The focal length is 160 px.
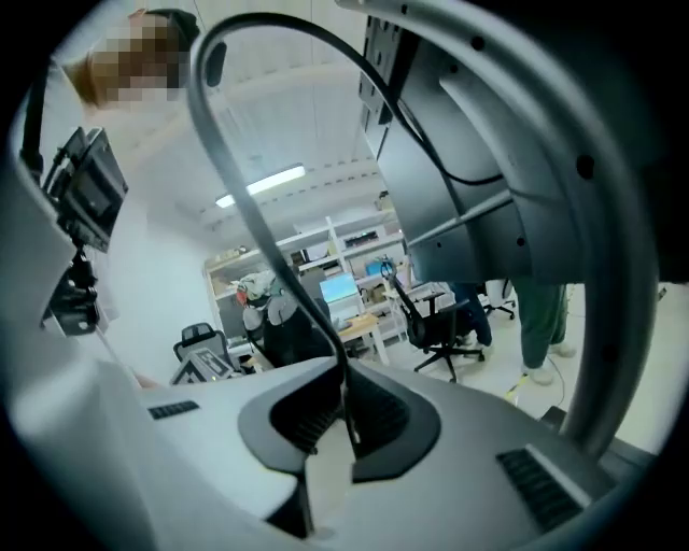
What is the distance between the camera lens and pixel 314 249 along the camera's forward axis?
2754mm

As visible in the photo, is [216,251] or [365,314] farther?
[216,251]

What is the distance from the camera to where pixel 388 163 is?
17.24 inches

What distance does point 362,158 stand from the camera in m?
2.416

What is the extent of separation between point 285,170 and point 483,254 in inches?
80.95

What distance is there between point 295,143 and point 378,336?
7.860ft

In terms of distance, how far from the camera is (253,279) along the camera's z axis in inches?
28.48

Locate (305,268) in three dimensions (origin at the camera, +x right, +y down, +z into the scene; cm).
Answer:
(-51.2, -6.4, 209.9)

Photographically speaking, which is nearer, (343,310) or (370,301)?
(343,310)

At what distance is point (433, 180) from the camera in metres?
0.284

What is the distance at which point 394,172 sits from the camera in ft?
1.390

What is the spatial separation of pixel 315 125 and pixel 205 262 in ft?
8.204

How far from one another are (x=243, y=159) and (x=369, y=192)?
2.219 m

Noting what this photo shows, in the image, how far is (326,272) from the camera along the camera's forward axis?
2.220m

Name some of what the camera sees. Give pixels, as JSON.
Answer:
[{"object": "cable", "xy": [251, 211]}]

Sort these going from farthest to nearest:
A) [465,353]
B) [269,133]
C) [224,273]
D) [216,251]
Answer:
[216,251] → [224,273] → [269,133] → [465,353]

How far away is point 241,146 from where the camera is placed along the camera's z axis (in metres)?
1.452

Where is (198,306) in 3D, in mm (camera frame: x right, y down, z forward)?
(-2235, 505, 1984)
